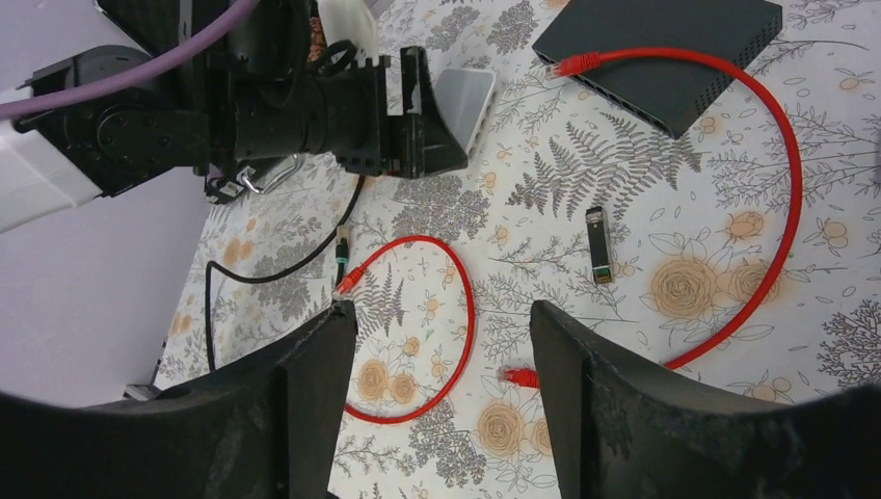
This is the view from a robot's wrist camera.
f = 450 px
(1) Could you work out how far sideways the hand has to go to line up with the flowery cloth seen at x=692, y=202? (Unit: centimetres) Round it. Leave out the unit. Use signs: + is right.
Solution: 18
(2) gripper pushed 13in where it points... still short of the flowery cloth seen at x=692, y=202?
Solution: no
